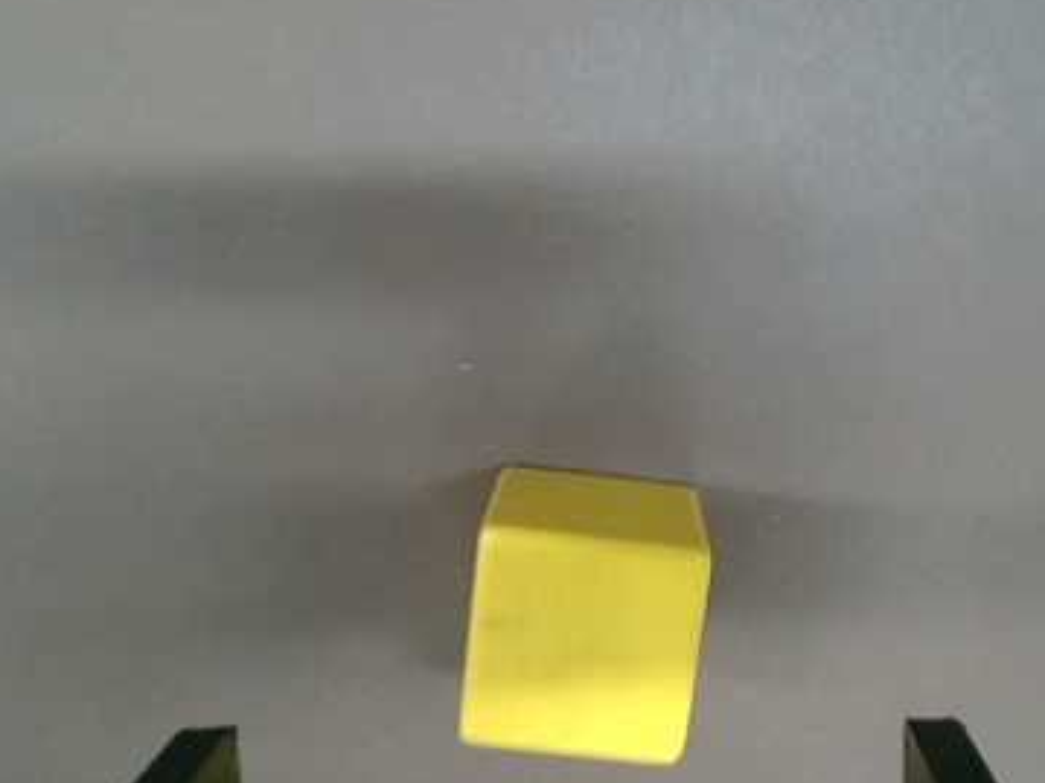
Q: would the yellow cube be more than 3 cm across
A: yes
